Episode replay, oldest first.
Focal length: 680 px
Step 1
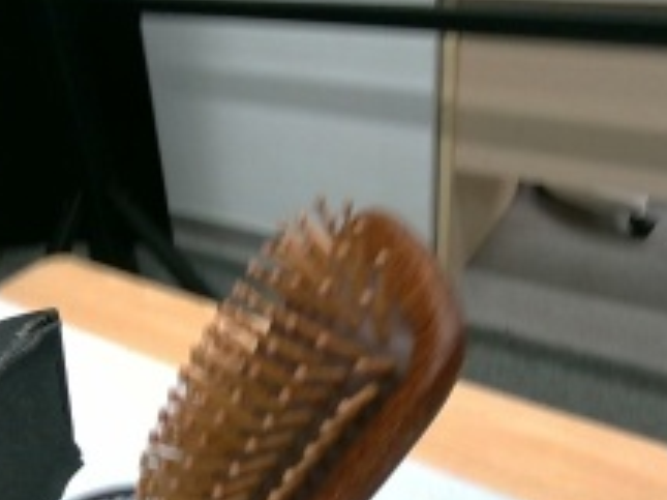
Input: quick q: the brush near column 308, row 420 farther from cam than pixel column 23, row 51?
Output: Nope
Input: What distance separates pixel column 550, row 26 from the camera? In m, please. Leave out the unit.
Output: 0.93
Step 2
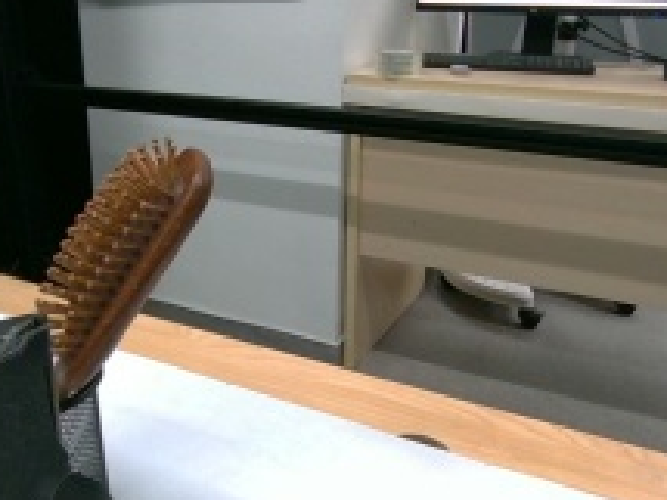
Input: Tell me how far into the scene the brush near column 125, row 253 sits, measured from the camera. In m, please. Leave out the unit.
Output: 0.29
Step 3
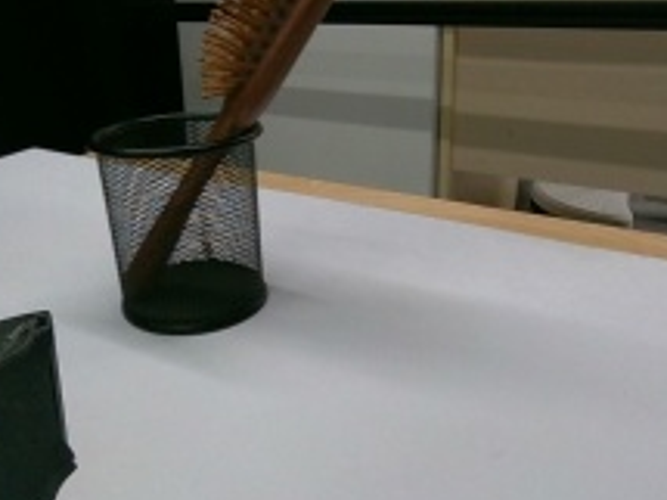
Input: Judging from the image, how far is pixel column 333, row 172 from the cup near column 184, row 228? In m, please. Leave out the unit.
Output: 1.41
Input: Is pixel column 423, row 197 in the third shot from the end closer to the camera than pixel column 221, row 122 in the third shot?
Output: Nope
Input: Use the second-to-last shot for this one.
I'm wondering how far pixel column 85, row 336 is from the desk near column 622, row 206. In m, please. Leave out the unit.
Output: 1.24
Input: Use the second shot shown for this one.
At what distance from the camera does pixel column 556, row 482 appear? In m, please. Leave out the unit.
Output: 0.45
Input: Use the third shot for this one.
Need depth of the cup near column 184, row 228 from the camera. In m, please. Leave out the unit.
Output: 0.33
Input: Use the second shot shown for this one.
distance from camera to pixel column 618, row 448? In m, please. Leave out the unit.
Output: 0.48
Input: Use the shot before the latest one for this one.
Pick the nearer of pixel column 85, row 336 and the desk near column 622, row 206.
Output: pixel column 85, row 336
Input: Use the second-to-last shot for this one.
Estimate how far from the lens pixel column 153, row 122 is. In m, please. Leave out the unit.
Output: 1.73
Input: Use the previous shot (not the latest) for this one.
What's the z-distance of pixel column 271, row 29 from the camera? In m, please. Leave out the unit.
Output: 1.50
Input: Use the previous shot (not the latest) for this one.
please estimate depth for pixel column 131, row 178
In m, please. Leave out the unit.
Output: 0.31
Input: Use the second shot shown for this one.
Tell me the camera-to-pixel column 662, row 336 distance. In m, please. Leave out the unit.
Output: 1.97
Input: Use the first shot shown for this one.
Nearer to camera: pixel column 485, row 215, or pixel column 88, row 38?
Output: pixel column 88, row 38
